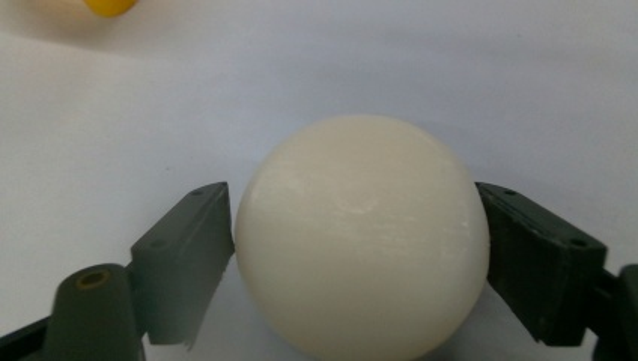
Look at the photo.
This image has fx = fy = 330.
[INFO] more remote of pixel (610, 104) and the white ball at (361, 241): pixel (610, 104)
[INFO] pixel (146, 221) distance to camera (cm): 12.6
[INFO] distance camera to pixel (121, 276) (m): 0.061
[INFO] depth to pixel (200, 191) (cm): 8.8
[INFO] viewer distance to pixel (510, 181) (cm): 11.7
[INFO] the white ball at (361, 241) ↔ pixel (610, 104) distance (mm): 121
